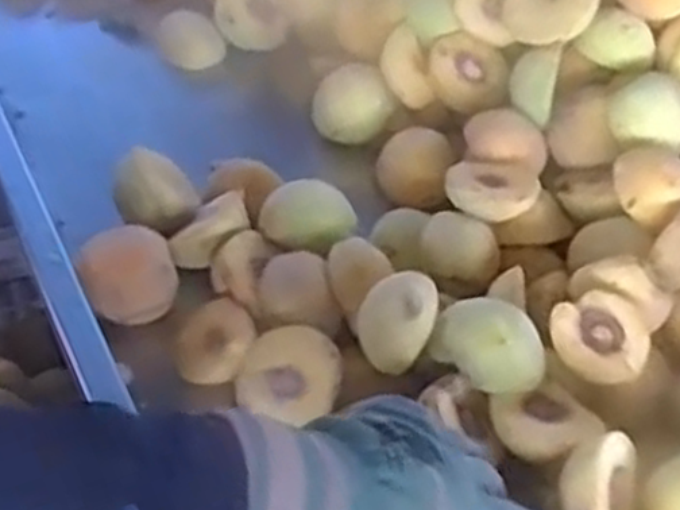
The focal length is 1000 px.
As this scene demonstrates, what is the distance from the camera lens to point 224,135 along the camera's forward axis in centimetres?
80.1

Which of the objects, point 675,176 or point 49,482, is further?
point 675,176

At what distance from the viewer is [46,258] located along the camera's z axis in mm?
590

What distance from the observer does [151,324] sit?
63.1cm

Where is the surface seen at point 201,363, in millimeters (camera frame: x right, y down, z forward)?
(-83, 65, 602)

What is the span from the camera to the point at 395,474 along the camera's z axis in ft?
1.38

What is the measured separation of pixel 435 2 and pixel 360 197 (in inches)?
6.35

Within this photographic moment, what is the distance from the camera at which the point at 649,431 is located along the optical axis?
23.69 inches

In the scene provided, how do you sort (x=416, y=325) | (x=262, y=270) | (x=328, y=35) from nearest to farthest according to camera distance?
(x=416, y=325) → (x=262, y=270) → (x=328, y=35)

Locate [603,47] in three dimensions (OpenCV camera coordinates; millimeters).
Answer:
(188, -147, 716)

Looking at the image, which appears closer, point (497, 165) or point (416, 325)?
point (416, 325)

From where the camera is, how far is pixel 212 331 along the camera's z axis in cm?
61.0

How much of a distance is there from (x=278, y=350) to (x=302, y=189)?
0.13 metres

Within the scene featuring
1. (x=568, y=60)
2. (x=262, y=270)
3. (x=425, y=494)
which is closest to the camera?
(x=425, y=494)

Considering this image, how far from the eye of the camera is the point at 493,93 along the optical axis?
762 millimetres

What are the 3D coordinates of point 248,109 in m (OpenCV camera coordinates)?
(-0.074, -0.117, 0.814)

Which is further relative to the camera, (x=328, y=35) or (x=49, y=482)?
(x=328, y=35)

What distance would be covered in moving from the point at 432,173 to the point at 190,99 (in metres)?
0.23

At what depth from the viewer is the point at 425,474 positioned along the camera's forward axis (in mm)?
426

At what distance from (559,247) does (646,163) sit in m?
0.08

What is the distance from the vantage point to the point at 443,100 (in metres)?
0.77

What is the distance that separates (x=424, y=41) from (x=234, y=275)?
268 millimetres

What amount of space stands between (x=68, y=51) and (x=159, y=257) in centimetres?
31.0
